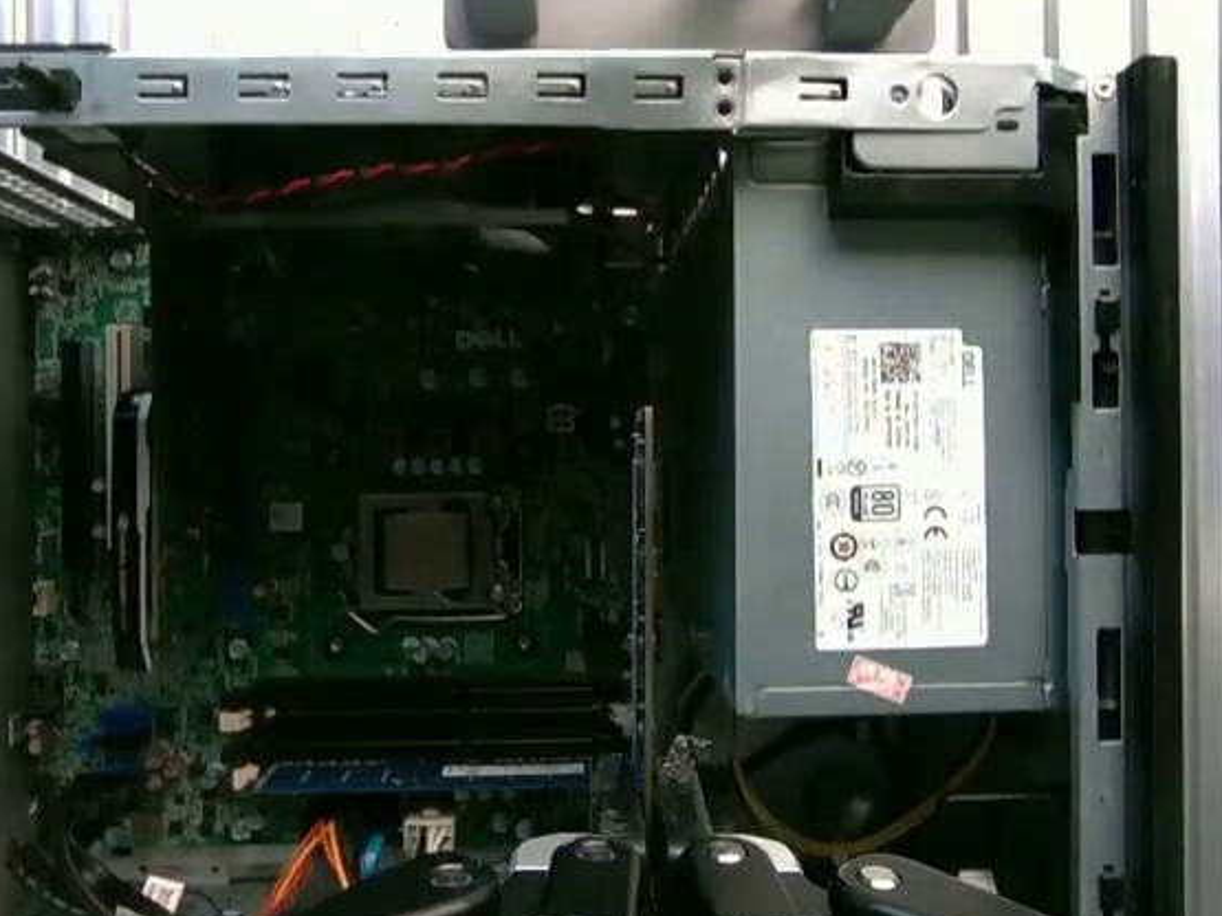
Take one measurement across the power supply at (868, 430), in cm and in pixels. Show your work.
Real size ≈ 12.0 cm
Edges: (868, 221), (868, 712)
Size in pixels = 712 − 221 = 491 px
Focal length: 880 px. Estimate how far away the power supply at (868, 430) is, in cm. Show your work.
Depth = focal length × real size / size in pixels = 880 × 12.0 / 491 = 21.5 cm
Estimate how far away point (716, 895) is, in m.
0.103
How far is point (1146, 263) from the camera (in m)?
0.202
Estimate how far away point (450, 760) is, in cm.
33.8
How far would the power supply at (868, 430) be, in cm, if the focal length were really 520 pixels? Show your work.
Depth = focal length × real size / size in pixels = 520 × 12.0 / 491 = 12.7 cm
